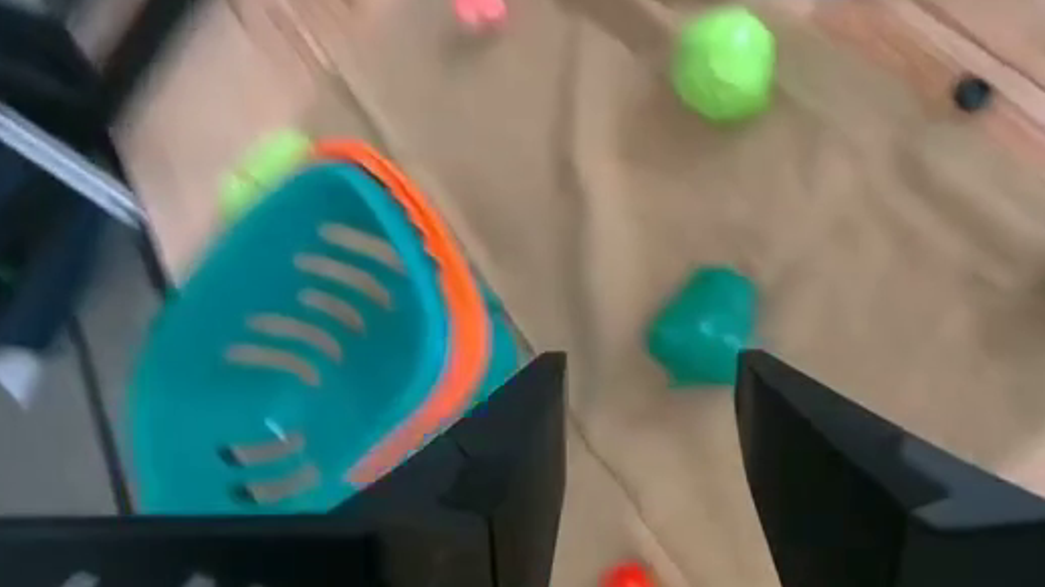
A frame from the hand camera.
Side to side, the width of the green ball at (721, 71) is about 4.6 cm.
